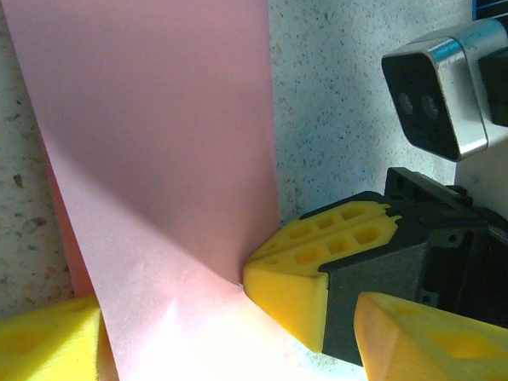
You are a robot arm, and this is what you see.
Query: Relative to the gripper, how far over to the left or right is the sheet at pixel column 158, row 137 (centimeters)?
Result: 2.8 to the left
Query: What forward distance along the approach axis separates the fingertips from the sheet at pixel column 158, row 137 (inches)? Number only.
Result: 1.6
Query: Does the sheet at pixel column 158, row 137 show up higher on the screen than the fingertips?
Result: yes
